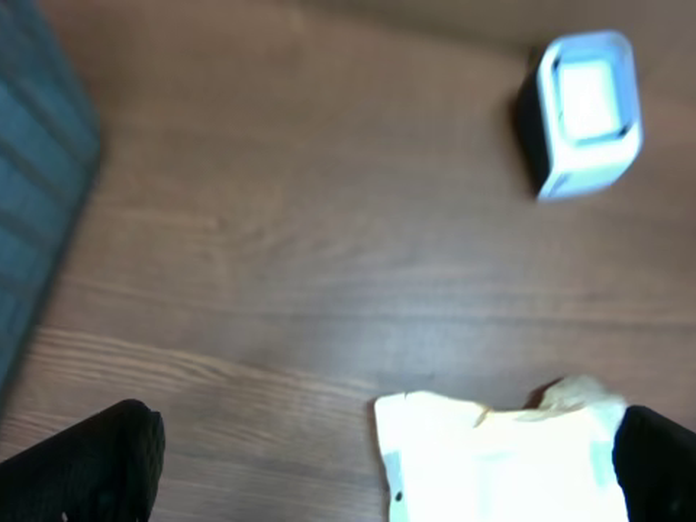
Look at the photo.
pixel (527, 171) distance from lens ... 471mm.
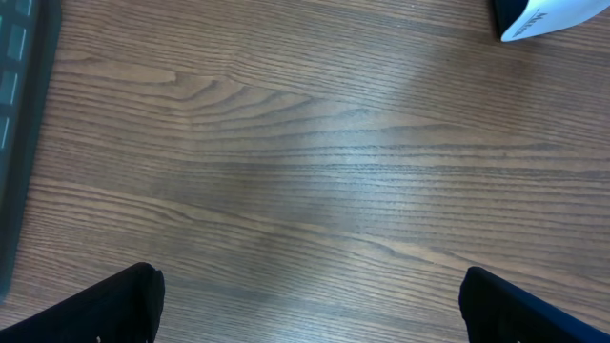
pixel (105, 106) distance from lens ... 296mm.
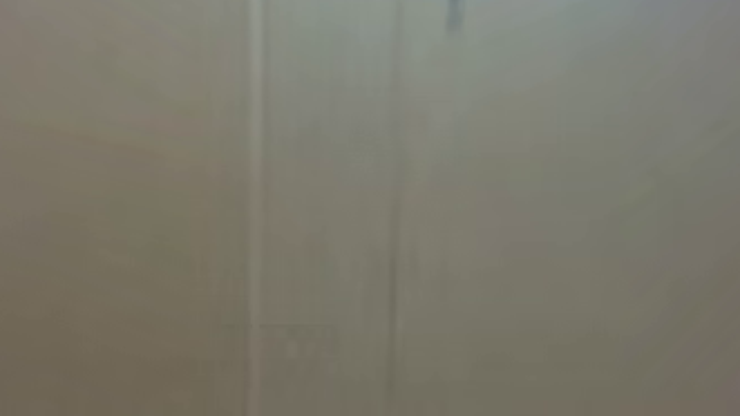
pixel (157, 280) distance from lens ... 737mm.
